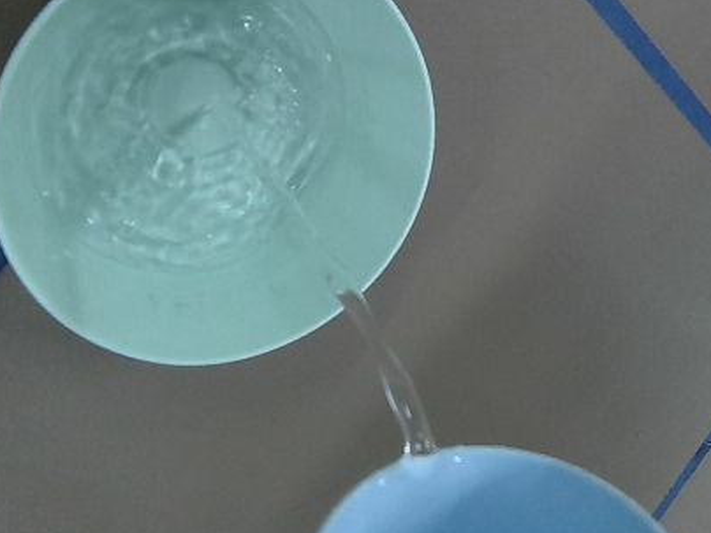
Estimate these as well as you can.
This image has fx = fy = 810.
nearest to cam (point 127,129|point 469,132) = point 127,129
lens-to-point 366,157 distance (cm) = 25.9
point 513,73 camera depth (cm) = 29.6
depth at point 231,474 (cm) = 31.2
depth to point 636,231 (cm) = 36.3
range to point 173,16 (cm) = 22.9
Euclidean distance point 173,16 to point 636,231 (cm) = 23.0
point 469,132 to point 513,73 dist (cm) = 2.8
